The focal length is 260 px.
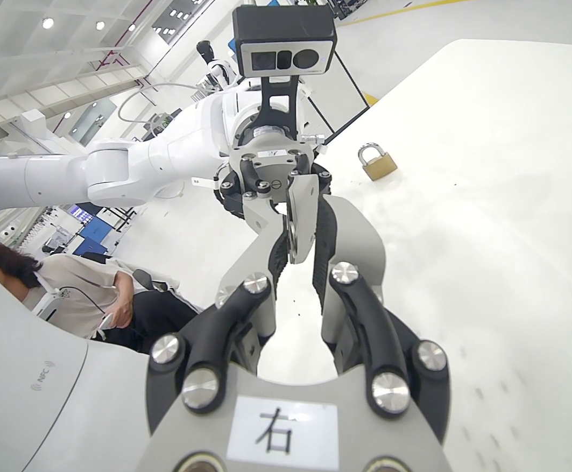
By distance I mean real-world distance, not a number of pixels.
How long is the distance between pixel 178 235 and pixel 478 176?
3.846 metres

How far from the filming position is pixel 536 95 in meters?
0.286

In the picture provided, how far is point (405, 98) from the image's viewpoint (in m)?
0.482

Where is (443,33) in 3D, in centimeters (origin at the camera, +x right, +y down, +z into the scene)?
(141.4, -180.2, 205.8)

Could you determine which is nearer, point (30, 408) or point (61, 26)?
point (30, 408)

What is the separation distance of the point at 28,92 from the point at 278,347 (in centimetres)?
643.2

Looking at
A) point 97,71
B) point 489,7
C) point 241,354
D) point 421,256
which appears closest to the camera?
point 241,354

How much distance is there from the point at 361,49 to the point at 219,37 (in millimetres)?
3427

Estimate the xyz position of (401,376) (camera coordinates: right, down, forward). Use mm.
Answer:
(28, 34, 63)

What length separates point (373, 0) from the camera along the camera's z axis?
4327 mm

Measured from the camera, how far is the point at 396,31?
2.800m

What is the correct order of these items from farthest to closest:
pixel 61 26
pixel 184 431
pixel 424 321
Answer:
pixel 61 26, pixel 424 321, pixel 184 431

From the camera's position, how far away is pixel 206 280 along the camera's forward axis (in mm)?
2426

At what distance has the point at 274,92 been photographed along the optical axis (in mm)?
226

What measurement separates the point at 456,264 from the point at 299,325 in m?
0.204

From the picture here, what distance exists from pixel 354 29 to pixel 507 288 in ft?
17.424

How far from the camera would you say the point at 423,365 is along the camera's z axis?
7.0 centimetres

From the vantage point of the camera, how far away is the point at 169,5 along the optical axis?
4.676 metres

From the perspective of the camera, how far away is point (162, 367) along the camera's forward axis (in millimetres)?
71

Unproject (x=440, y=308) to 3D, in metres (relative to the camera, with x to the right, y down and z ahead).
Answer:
(0.146, 0.067, 0.243)

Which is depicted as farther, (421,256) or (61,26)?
(61,26)

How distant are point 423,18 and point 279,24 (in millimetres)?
3625

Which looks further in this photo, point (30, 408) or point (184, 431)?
point (30, 408)
